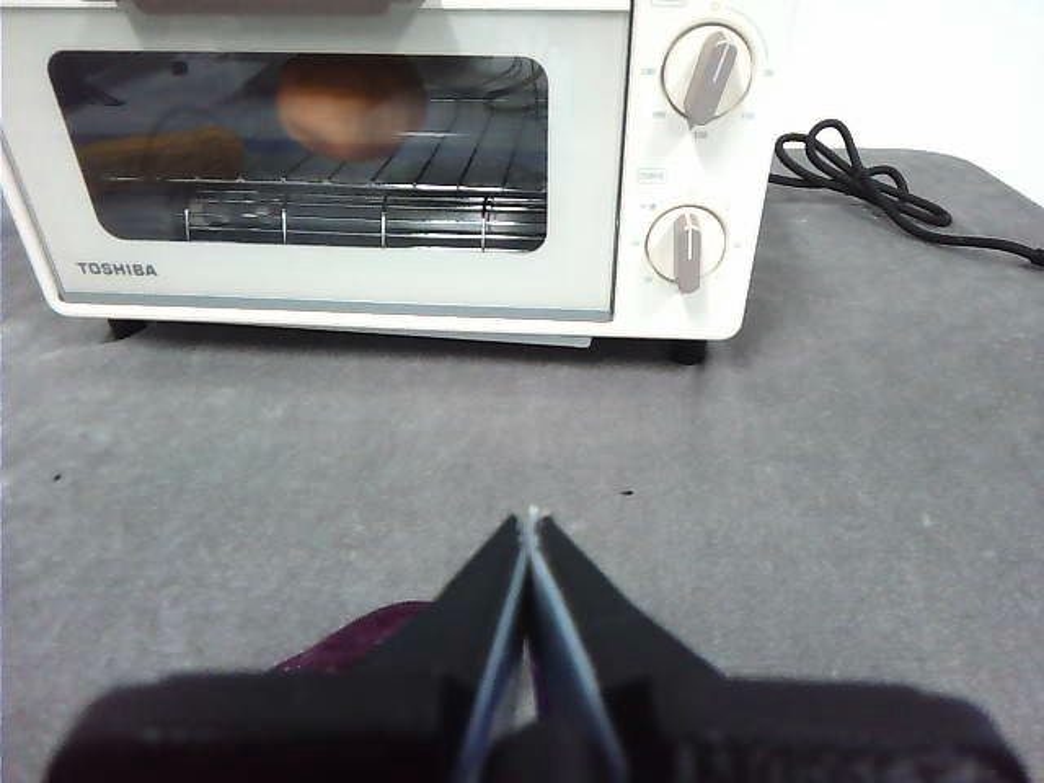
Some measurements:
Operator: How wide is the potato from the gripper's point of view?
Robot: The potato: about 4.4 centimeters.
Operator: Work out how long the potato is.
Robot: About 6.5 centimeters.
